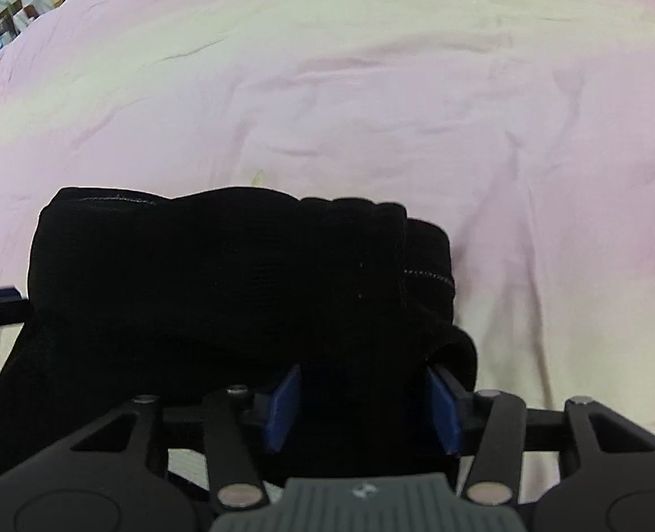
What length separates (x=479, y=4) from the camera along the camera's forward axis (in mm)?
390

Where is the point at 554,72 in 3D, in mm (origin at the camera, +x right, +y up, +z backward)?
(209, 185, -322)

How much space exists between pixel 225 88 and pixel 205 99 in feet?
0.080

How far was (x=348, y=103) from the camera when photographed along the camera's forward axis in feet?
1.165

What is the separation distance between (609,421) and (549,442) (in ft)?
0.048

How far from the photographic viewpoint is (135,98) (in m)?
0.458

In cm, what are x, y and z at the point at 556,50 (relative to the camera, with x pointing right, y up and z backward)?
(22.5, 22.1, -33.7)

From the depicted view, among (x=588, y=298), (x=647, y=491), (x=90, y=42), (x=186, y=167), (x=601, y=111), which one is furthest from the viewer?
(x=90, y=42)

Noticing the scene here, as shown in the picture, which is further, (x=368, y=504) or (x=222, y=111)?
(x=222, y=111)

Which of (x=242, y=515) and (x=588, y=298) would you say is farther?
(x=588, y=298)

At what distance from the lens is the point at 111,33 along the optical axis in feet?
1.915

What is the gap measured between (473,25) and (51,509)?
0.482 meters

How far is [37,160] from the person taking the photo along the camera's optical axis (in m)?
0.468

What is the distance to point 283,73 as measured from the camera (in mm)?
397

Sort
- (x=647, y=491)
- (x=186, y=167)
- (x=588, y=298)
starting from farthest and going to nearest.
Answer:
(x=186, y=167) > (x=588, y=298) > (x=647, y=491)

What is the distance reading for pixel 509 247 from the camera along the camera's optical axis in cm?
25.5

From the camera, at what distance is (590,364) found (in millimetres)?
208

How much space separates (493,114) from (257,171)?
0.203 m

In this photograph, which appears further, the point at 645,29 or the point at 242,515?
the point at 645,29

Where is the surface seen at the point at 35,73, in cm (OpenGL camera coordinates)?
(-61.5, 39.7, -64.6)

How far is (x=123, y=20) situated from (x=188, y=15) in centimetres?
17.9

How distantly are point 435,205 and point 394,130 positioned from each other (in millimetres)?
85

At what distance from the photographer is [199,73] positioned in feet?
1.448
